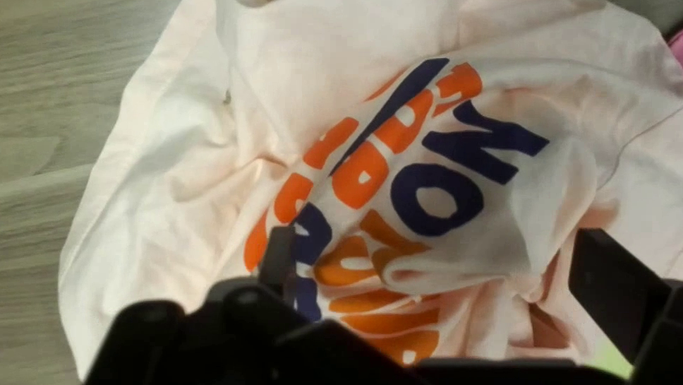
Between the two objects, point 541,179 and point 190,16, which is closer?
point 541,179

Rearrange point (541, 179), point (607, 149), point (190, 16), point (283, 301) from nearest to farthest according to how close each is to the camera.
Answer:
point (283, 301)
point (541, 179)
point (607, 149)
point (190, 16)

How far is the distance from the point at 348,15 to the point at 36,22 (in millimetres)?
169

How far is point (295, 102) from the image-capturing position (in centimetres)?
23.1

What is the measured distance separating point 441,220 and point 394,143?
0.112 ft

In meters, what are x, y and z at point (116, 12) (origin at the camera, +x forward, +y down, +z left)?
(0.263, -0.093, 0.116)

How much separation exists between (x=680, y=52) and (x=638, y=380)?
8.87 inches

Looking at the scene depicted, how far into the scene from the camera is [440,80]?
20.3 cm

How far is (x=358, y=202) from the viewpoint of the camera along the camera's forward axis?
0.194 meters

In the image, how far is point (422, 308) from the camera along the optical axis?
186 millimetres

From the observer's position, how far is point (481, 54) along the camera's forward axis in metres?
0.225

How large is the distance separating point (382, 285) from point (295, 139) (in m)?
0.090

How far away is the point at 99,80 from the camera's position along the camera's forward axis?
0.269m

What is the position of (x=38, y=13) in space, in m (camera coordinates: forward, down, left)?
(0.264, -0.093, 0.157)

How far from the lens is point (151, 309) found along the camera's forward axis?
107 millimetres

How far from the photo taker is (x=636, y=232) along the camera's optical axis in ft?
0.688

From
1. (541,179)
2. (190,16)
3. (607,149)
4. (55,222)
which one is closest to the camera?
(541,179)

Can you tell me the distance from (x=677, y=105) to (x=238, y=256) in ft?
0.693

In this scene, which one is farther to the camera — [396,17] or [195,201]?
[195,201]

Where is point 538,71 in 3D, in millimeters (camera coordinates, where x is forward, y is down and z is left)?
(208, -49, -80)

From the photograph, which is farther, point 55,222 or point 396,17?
point 55,222

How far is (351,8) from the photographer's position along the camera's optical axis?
0.218m
